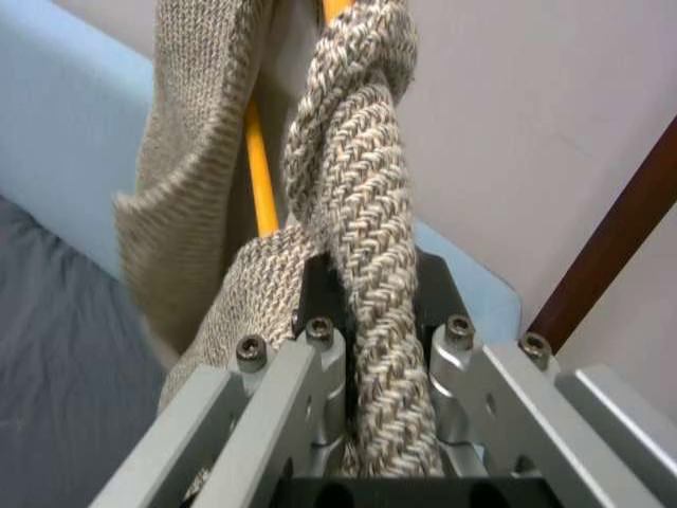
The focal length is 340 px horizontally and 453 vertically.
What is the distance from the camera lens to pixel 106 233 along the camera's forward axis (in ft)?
2.54
